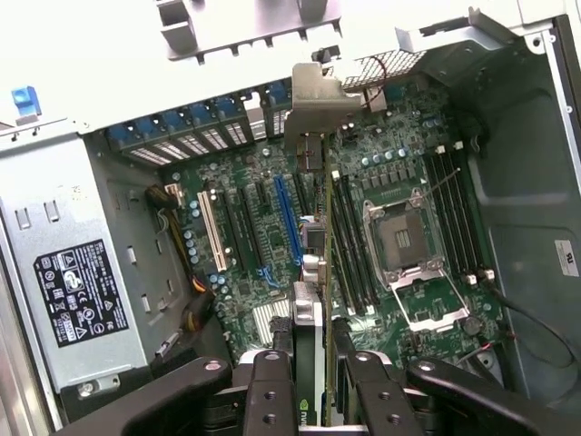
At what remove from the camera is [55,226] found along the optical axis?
24.1 cm

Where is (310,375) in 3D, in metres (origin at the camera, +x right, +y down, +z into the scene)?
(0.008, 0.057, 0.132)

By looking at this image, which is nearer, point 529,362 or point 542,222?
point 542,222

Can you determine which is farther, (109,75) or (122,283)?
(109,75)

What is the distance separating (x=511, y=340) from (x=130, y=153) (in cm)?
43.8

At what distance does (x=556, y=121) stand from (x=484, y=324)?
23.3cm

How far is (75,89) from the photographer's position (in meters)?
0.397

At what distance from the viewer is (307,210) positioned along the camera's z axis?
1.275 ft

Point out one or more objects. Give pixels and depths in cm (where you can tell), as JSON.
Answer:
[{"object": "gpu", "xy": [314, 272]}, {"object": "CPU socket", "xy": [403, 240], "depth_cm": 39.2}]

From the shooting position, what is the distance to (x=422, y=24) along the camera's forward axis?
0.255 metres

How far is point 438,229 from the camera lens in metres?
0.395

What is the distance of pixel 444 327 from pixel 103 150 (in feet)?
1.101

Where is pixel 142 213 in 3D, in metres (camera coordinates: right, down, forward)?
(-0.129, -0.008, 0.314)

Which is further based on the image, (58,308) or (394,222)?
(394,222)

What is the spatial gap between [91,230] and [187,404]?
19.1 centimetres

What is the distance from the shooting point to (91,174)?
24.1cm

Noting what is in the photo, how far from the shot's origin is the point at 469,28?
257 mm

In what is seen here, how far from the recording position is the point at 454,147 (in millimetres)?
381
